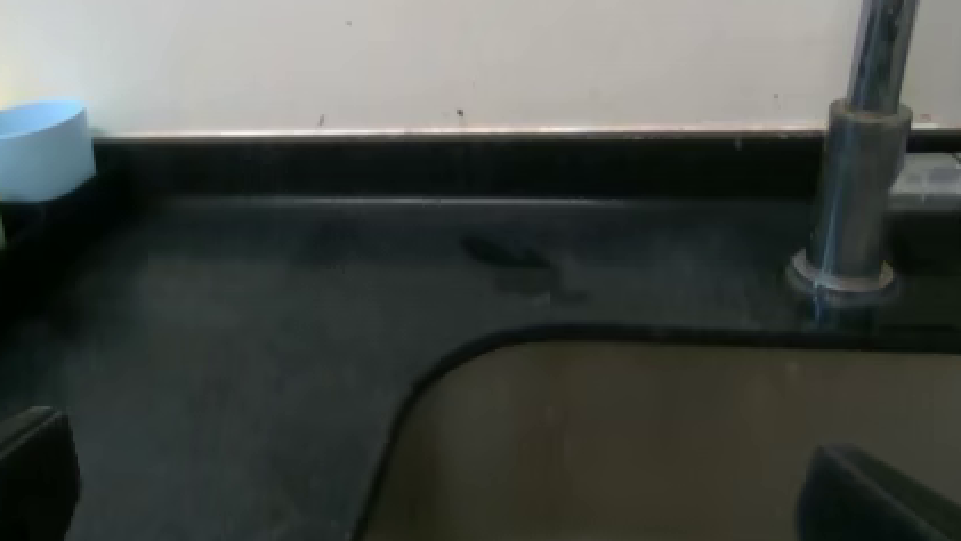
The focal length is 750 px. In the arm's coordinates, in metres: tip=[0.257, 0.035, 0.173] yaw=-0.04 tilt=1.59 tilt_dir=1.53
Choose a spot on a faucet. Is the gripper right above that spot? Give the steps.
Faucet: at (884, 181)
Where the gripper would land: below the image
Offset right in the image ≈ 0.202 m
Offset up in the image ≈ 0.260 m
Image right, in the arm's axes = (cos(yaw), sin(yaw)) = (cos(-0.04), sin(-0.04)) = (0.999, -0.040)
Image up, in the arm's axes = (-sin(yaw), cos(yaw)) = (0.040, 0.999)
Move = offset right × image right + offset up × image up = 0.202 × (0.999, -0.040) + 0.260 × (0.040, 0.999) = (0.212, 0.252) m
New position = tip + move = (0.257, 0.035) + (0.212, 0.252) = (0.469, 0.287) m
Distance to move = √(0.212² + 0.252²) = 0.329 m
Lined up (within 0.02 m)? 0.329 ≥ 0.02, so no
